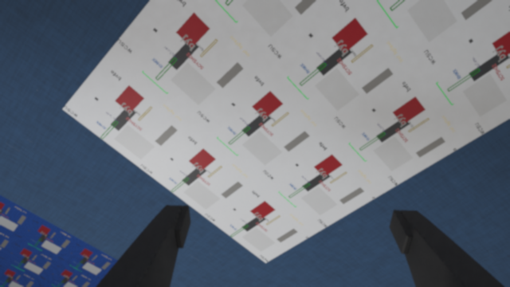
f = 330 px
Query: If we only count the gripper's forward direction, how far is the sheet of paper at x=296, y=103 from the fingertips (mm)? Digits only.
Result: 108
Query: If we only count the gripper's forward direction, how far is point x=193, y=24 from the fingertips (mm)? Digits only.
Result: 106
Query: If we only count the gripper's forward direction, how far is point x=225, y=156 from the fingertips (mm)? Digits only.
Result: 110
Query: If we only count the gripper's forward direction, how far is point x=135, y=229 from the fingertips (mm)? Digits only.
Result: 115
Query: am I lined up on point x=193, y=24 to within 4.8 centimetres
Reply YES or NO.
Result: NO
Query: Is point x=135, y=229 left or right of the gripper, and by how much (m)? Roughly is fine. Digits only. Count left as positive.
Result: +0.12
